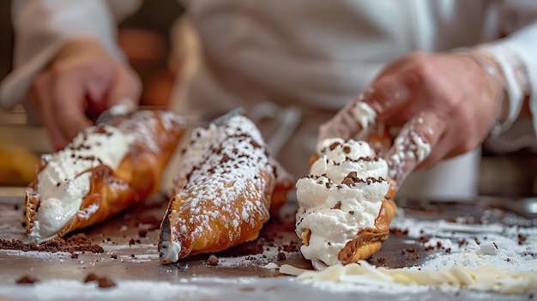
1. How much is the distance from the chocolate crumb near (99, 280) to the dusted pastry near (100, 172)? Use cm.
15.7 cm
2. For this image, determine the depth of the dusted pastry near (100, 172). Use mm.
657 mm
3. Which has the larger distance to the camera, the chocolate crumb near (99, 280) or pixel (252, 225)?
Pixel (252, 225)
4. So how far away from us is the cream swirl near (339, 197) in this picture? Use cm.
56.6 cm
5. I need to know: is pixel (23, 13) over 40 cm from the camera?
Yes
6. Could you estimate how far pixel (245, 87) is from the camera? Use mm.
896 mm
